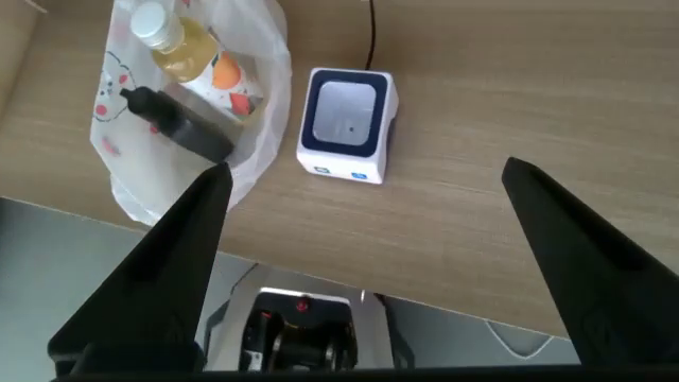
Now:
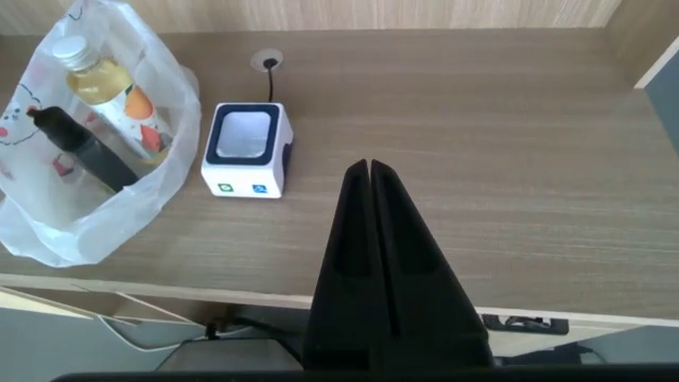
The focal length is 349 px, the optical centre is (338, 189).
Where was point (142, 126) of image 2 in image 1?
[231, 94]
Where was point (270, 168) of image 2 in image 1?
[373, 160]
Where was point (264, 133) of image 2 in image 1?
[367, 108]
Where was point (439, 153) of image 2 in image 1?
[584, 138]
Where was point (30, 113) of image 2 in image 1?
[123, 92]
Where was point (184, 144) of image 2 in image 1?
[276, 115]
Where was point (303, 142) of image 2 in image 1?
[409, 110]
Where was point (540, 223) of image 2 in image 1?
out of view
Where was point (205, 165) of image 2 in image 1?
[300, 148]
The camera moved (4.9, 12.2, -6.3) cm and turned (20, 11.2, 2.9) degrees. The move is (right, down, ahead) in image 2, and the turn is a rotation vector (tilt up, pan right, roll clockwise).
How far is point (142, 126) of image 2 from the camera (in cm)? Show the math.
Same point in image 1: (231, 94)
Lens distortion: small
Without the rotation = (231, 94) rotated by (-20, -11.2, -2.9) degrees = (153, 223)
Shift in y = 223 - 126 = 97 px
Pixels from centre = 223 - 189 = 34 px
Depth = (focal length * move down - pixels from centre * move ahead) / shift = (349 * 12.2 - 34 * (-6.3)) / 97 = (4257.8 - (-214.2)) / 97 = 4472 / 97 = 46.1 cm
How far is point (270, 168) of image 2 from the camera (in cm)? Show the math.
Same point in image 1: (373, 160)
Lens distortion: small
Without the rotation = (373, 160) rotated by (-20, -11.2, -2.9) degrees = (306, 284)
Shift in y = 284 - 168 = 116 px
Pixels from centre = 284 - 189 = 95 px
Depth = (focal length * move down - pixels from centre * move ahead) / shift = (349 * 12.2 - 95 * (-6.3)) / 116 = (4257.8 - (-598.5)) / 116 = 4856.3 / 116 = 41.9 cm
